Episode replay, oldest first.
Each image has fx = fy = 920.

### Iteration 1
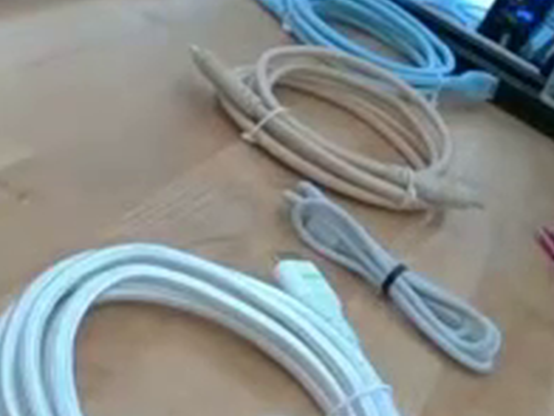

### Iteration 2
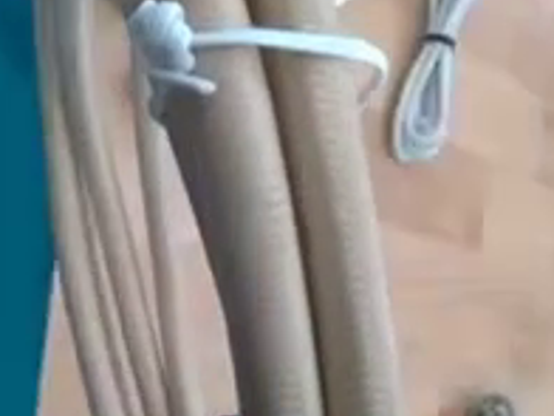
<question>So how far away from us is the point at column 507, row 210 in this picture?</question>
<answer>502 millimetres</answer>
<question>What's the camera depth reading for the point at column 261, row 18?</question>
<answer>81 millimetres</answer>
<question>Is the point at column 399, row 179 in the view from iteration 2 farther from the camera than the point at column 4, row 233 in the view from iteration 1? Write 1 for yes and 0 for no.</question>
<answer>1</answer>
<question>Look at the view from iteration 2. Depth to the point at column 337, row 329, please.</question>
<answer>80 millimetres</answer>
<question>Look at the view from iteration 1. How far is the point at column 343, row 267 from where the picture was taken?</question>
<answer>421 millimetres</answer>
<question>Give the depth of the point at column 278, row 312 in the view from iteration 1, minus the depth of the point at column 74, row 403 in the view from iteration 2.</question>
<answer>53 millimetres</answer>
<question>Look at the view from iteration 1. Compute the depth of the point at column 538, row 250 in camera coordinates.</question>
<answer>536 millimetres</answer>
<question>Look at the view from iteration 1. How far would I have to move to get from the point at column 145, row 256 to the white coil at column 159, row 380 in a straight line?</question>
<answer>51 millimetres</answer>
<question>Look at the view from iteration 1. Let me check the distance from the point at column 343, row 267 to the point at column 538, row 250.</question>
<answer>166 millimetres</answer>
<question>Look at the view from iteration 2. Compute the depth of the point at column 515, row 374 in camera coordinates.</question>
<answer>514 millimetres</answer>
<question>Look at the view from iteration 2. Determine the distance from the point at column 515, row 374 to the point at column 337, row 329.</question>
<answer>460 millimetres</answer>
